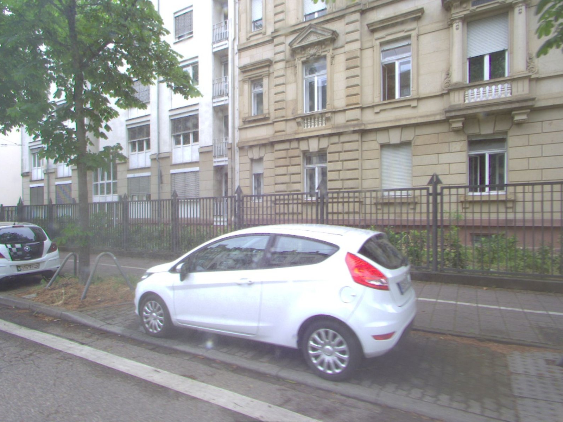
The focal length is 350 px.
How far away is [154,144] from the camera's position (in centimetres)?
1988

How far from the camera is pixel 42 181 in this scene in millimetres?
25899

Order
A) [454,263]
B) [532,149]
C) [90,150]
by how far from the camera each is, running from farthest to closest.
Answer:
1. [532,149]
2. [454,263]
3. [90,150]

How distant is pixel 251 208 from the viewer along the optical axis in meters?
16.7

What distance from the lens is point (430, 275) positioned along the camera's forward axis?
7.40 meters

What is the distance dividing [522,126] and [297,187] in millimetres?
8138

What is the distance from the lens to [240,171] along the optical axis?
17.0 m

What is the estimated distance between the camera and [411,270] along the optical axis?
13.0ft

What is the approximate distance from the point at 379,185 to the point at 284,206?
4176mm

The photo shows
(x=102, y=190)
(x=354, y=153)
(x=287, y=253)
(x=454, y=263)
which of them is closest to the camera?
(x=287, y=253)

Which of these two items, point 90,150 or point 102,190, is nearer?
point 90,150

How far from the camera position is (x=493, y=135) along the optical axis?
12.3m

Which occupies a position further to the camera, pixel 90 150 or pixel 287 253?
pixel 90 150

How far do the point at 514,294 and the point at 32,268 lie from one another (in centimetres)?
1019

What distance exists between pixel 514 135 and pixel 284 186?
851 cm

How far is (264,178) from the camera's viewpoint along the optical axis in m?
16.7

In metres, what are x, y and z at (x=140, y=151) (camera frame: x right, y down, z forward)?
(-9.04, -3.67, 21.63)

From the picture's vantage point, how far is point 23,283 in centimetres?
788

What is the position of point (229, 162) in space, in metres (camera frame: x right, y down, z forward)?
(-2.61, -2.32, 17.30)

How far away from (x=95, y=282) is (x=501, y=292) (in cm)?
783

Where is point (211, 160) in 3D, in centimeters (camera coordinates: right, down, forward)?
(-369, -252, 1789)

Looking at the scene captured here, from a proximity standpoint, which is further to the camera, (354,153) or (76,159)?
(354,153)

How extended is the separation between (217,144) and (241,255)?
1310 centimetres
